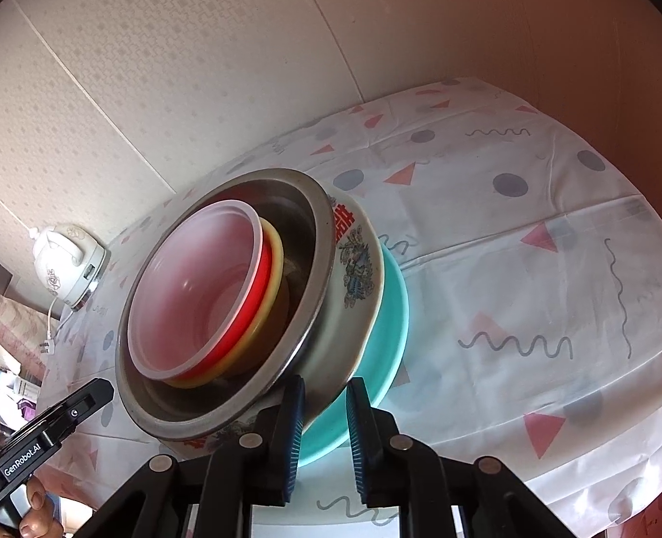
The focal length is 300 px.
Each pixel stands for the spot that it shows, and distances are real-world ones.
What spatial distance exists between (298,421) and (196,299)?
0.485 feet

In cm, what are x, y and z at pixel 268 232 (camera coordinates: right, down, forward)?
(-3.2, -1.9, 14.9)

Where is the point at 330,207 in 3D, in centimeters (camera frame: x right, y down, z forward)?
(0.0, -3.0, 14.1)

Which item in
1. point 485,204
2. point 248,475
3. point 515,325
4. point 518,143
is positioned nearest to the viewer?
point 248,475

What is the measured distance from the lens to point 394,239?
21.8 cm

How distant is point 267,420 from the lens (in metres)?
0.086

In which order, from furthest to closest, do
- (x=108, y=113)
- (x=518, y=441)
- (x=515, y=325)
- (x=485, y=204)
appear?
(x=108, y=113)
(x=485, y=204)
(x=515, y=325)
(x=518, y=441)

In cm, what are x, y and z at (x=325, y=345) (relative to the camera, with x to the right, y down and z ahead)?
(-0.2, 3.2, 12.1)

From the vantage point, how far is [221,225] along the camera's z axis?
0.184 meters

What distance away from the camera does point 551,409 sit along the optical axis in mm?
107

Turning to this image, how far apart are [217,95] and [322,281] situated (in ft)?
1.501

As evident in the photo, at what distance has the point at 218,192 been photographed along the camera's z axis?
7.86 inches

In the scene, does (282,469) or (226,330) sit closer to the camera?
(282,469)

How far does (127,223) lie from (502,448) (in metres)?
0.712

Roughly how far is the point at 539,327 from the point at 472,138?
0.207 metres

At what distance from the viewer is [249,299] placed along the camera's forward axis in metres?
0.126

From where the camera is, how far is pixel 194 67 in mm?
360

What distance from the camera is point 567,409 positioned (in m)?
0.103

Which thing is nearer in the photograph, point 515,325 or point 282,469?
point 282,469

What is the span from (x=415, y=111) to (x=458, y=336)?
0.307 meters

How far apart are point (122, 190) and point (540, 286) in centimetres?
66.9

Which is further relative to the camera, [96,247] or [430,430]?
[96,247]

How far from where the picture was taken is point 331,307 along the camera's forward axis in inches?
5.13
